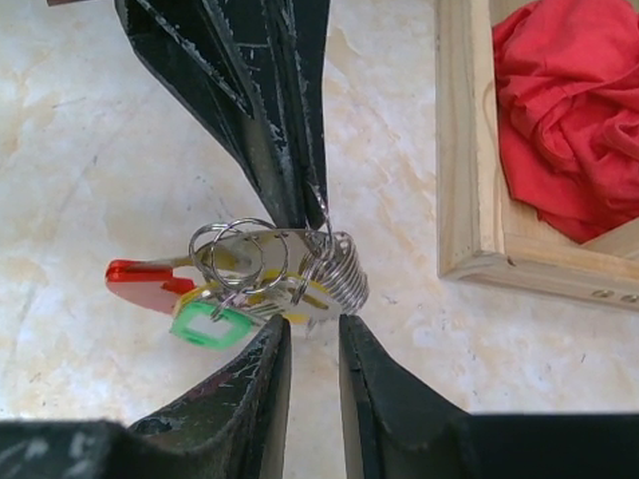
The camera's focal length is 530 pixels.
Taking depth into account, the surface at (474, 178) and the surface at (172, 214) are 18.1 cm apart.
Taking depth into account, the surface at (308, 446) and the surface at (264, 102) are 20.8 cm apart.
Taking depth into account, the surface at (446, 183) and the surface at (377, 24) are 14.7 cm apart.
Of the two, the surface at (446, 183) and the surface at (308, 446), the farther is the surface at (446, 183).
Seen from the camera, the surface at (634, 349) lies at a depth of 36.3 cm.
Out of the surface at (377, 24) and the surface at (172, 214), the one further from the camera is the surface at (377, 24).
